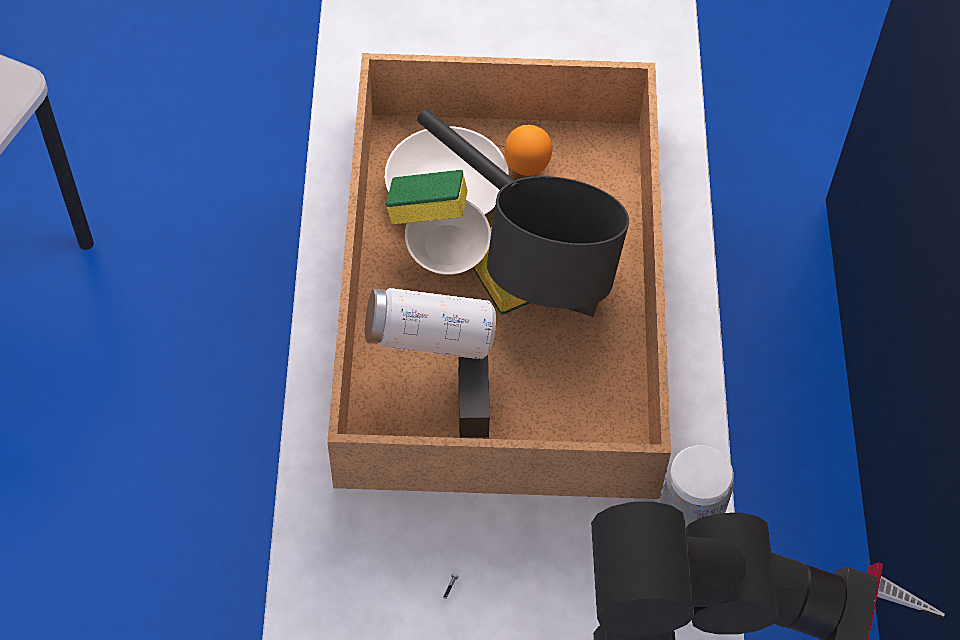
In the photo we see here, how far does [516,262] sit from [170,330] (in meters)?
1.130

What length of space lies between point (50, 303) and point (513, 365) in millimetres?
1228

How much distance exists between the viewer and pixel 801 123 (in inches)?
127.86

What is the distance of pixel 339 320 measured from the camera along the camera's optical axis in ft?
6.497

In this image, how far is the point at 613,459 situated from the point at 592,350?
23.0 centimetres

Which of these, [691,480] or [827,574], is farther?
[691,480]

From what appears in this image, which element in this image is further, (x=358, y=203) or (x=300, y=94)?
(x=300, y=94)

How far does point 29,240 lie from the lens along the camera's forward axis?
3.061 metres

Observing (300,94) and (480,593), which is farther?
(300,94)

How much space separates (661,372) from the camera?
6.393 feet

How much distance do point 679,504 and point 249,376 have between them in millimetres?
1234

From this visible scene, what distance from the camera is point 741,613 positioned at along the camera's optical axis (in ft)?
5.295

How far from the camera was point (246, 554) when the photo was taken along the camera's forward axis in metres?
2.724

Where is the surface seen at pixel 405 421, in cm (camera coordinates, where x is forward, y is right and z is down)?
(204.0, -9.4, 12.7)

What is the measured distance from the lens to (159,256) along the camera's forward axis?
3046mm

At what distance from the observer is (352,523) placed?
1.966 metres

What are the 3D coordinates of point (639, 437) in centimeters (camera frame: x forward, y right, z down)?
(203.3, 20.0, 14.7)
